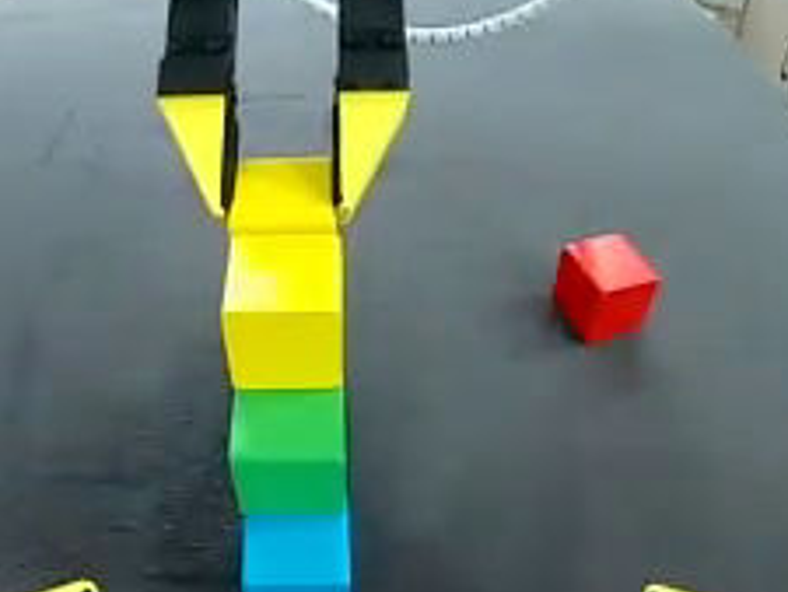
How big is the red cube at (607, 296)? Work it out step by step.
True size ≈ 3.9 cm
Opposite edges: (594, 241), (617, 333)
Size in the image = sqrt((617 - 594)^2 + (333 - 241)^2) = 95 px
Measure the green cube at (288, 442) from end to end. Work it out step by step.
True size ≈ 3.4 cm
Opposite edges: (288, 394), (288, 513)
Size in the image = 513 - 394 = 119 px
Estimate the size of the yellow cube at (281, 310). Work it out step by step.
True size ≈ 4.1 cm
Opposite edges: (281, 236), (281, 387)
Size in the image = 387 - 236 = 151 px
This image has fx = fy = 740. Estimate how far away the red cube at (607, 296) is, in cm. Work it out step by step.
Depth = focal length * true size / size in the image = 740 * 3.9 / 95 = 30.4 cm
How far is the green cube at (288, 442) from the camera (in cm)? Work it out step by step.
Depth = focal length * true size / size in the image = 740 * 3.4 / 119 = 21.1 cm
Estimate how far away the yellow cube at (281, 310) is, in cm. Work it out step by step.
Depth = focal length * true size / size in the image = 740 * 4.1 / 151 = 20.1 cm
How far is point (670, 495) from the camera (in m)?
0.247
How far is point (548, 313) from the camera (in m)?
0.311
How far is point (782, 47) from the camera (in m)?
1.739
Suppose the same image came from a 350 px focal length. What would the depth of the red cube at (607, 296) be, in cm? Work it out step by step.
Depth = focal length * true size / size in the image = 350 * 3.9 / 95 = 14.4 cm
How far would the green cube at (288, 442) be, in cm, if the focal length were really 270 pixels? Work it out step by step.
Depth = focal length * true size / size in the image = 270 * 3.4 / 119 = 7.7 cm
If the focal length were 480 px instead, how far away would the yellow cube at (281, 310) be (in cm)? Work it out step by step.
Depth = focal length * true size / size in the image = 480 * 4.1 / 151 = 13.0 cm
